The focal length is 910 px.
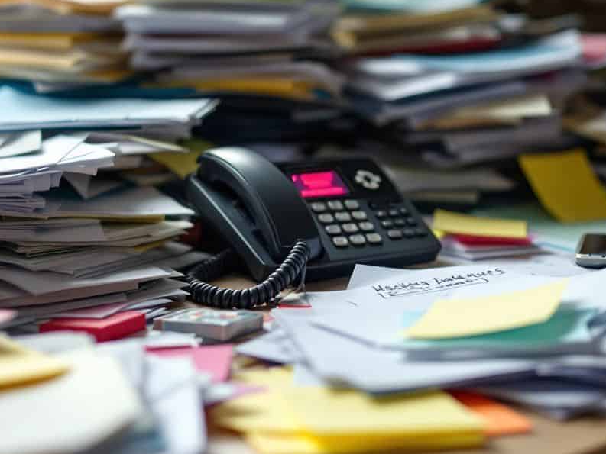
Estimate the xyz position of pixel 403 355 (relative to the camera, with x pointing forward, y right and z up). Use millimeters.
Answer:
(615, 68, -87)

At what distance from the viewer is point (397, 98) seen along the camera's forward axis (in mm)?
1126

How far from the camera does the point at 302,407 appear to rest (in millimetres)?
560

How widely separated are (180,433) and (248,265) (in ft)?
1.15

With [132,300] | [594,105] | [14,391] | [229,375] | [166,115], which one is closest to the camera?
[14,391]

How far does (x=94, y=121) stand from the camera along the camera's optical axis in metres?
0.93

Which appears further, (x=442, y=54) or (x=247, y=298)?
(x=442, y=54)

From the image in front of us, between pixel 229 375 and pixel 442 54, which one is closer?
pixel 229 375

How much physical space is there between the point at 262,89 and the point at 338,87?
4.5 inches

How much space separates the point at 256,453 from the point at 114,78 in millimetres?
698

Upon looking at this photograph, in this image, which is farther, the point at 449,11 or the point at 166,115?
the point at 449,11

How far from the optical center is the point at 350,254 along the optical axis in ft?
2.87

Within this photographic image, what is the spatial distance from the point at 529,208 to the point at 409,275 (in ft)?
1.30

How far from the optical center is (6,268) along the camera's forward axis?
769 millimetres

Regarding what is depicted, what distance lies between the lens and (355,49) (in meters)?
1.25

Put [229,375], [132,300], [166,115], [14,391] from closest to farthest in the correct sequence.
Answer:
[14,391]
[229,375]
[132,300]
[166,115]

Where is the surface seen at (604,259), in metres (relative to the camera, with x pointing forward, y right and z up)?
(0.88, 0.29, -0.03)

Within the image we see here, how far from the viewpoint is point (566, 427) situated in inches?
21.8

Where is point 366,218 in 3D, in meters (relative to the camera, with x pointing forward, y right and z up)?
(0.93, 0.06, 0.01)

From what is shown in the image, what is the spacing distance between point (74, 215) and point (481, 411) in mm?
409

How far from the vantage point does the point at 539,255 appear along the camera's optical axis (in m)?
0.95

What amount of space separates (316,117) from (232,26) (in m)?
0.18

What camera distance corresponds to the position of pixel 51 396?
51cm
